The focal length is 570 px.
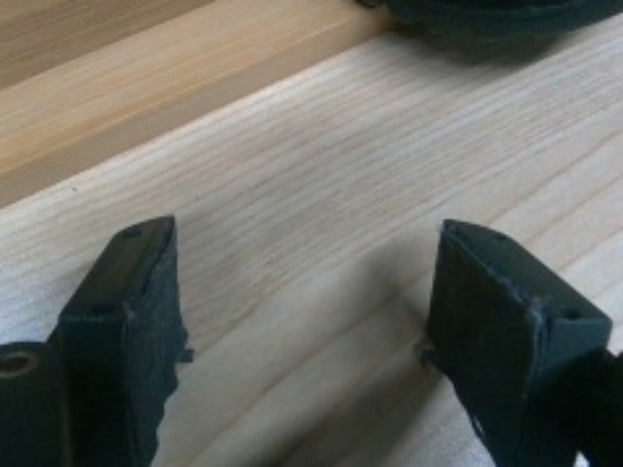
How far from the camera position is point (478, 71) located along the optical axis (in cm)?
14.0

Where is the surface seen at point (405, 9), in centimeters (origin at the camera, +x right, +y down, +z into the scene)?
(1.9, -4.7, 12.2)

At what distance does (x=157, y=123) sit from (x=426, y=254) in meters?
0.06

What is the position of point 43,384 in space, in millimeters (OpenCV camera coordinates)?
(-29, 16, 58)

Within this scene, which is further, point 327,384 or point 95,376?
point 327,384

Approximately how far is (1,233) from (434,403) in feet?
0.30

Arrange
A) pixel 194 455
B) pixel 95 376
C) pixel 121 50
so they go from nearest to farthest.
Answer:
pixel 95 376 < pixel 194 455 < pixel 121 50

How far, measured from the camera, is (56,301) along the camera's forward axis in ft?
0.35

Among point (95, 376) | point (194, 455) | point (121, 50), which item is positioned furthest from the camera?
point (121, 50)

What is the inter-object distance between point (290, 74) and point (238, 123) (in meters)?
0.02

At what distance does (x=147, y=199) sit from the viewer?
11.7cm

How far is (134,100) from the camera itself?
115mm

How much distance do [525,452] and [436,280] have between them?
3.0cm

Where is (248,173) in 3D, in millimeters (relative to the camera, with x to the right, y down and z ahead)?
(-14, -13, 122)

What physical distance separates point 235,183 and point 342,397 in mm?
49

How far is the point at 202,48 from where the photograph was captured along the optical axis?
0.12 m

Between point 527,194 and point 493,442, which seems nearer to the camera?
point 493,442

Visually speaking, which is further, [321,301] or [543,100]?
[543,100]

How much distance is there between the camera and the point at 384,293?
0.11 meters

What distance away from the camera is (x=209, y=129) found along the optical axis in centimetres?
12.6

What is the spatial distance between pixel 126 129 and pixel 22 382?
6.9 cm

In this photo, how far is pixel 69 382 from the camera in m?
0.07

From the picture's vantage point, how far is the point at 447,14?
118 millimetres
